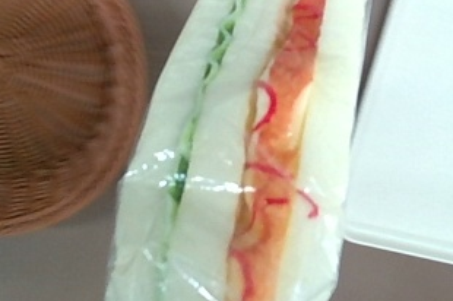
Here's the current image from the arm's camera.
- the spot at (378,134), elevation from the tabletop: 0cm
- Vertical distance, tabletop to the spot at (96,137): 2cm
